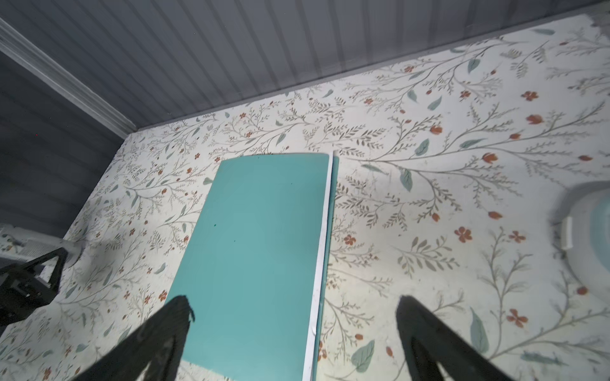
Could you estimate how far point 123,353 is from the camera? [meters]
0.062
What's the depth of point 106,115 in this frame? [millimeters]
719
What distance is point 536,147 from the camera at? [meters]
0.257
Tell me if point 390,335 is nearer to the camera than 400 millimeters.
yes
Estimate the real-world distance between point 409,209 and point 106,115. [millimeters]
931
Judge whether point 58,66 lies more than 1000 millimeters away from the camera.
no
